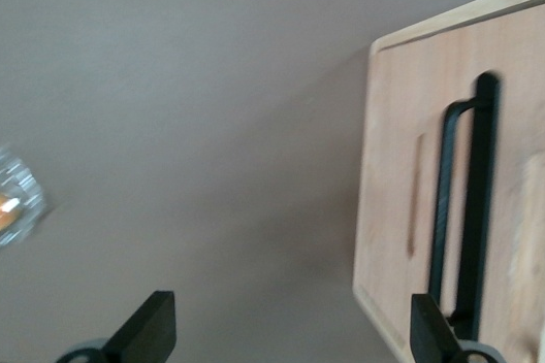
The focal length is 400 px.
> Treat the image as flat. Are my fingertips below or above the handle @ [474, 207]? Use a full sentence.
In the image, the fingertips are below the handle @ [474, 207].
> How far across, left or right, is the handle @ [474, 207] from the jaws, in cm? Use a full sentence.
The arm's lateral step to align the jaws with the handle @ [474, 207] is 10.7 centimeters to the right.
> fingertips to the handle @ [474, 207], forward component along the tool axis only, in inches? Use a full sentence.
The approach-axis offset between the TCP and the handle @ [474, 207] is 3.3 inches.
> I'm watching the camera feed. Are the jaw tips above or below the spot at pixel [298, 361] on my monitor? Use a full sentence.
In the frame, the jaw tips are above the spot at pixel [298, 361].
